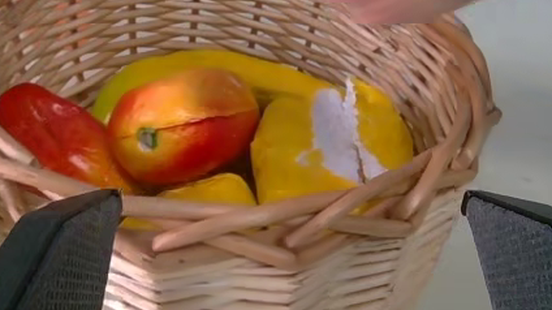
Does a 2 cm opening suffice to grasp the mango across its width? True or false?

false

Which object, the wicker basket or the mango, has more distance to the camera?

mango

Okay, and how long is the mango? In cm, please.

6.6

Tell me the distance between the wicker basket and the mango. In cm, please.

8.7

